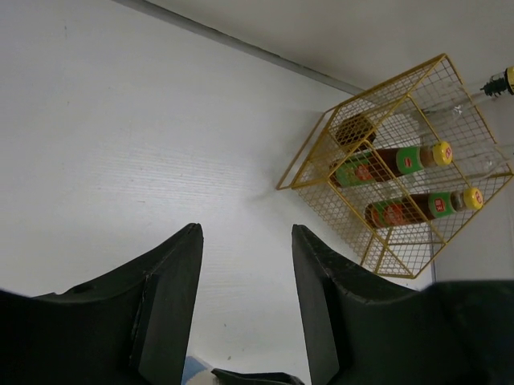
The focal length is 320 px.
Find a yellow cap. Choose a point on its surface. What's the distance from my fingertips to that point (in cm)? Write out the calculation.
Where the fingertips would meet: at (246, 231), depth ≈ 14.9 cm
Yellow cap: at (474, 198), depth ≈ 44.6 cm
Ahead = object depth − fingertip depth = 44.6 − 14.9 = 29.7 cm
Right of the fingertips ≈ 31.4 cm
Down from the fingertips ≈ -1.4 cm
Straight-line distance = √(ahead² + right² + down²) = √(29.7² + 31.4² + (-1.4)²) = 43.2 cm
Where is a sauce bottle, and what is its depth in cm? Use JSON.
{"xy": [397, 212], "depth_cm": 53.3}
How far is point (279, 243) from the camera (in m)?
0.52
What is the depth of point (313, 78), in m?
0.63
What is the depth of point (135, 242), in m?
0.40
